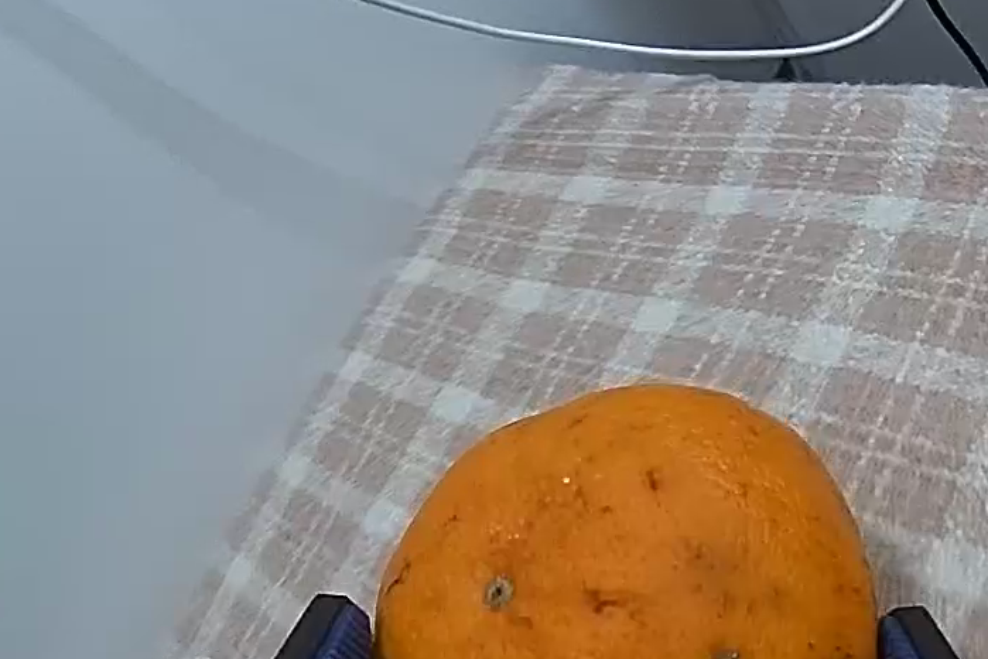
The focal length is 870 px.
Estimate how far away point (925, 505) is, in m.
0.156
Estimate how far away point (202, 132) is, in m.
0.241
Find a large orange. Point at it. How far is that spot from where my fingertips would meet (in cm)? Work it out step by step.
Where the fingertips would meet: at (618, 632), depth: about 12.9 cm
Large orange: at (622, 598), depth: about 9.6 cm
Ahead = object depth - fingertip depth = 9.6 - 12.9 = -3.3 cm
Right of the fingertips: about 0.0 cm
Down from the fingertips: about -1.3 cm
Total distance = sqrt(ahead^2 + right^2 + down^2) = sqrt((-3.3)^2 + 0.0^2 + (-1.3)^2) = 3.5 cm
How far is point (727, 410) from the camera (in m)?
0.112
